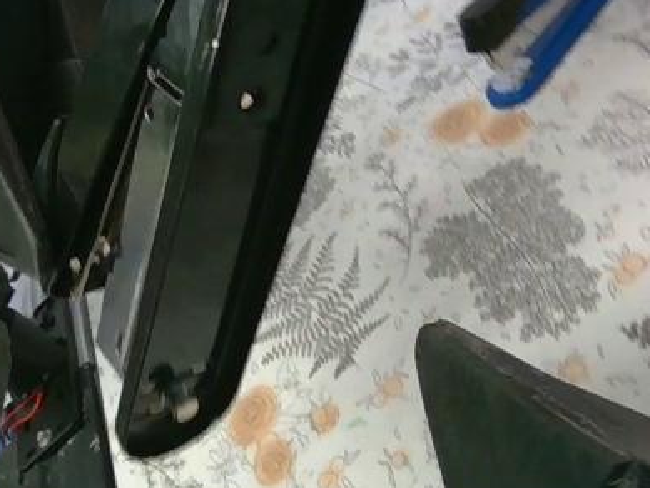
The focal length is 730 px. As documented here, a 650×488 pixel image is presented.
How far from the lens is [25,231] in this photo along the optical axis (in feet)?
0.64

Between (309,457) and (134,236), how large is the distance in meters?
0.27

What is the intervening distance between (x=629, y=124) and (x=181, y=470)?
332mm

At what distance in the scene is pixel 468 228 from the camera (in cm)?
44.0

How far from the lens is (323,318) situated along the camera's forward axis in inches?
18.30

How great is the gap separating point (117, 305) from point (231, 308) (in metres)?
0.03

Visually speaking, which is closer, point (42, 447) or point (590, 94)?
point (590, 94)

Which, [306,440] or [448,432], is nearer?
[448,432]

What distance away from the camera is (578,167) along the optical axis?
16.55 inches

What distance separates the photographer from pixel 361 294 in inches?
18.01

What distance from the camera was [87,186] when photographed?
177mm

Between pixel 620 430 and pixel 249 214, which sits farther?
pixel 249 214

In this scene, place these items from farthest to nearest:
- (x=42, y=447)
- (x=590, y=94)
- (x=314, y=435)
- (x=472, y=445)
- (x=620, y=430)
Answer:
1. (x=42, y=447)
2. (x=590, y=94)
3. (x=314, y=435)
4. (x=472, y=445)
5. (x=620, y=430)

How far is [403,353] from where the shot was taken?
16.15 inches

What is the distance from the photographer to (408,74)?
57.7 centimetres

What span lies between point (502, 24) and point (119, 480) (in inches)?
15.14

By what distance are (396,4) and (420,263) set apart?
309 mm

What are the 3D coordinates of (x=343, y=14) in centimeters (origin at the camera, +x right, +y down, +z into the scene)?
(0.3, -4.1, 13.0)

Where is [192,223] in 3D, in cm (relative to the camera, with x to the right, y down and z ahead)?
(-2.9, -0.4, 15.3)

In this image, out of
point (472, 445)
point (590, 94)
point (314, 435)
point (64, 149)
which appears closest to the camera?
point (472, 445)

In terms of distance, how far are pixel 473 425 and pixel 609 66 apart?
387 mm

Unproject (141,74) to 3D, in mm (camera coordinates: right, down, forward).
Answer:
(-39, -36, 150)

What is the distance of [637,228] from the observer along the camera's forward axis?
37.6 cm
